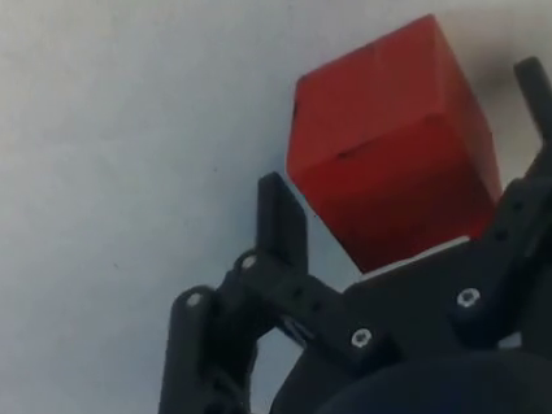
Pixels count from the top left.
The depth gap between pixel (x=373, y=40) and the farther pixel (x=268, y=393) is 13.8 centimetres.
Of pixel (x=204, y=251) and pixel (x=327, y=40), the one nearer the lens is pixel (x=327, y=40).
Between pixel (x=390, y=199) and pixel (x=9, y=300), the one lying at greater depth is pixel (x=9, y=300).
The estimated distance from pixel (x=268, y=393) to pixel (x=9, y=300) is 12.8 centimetres.
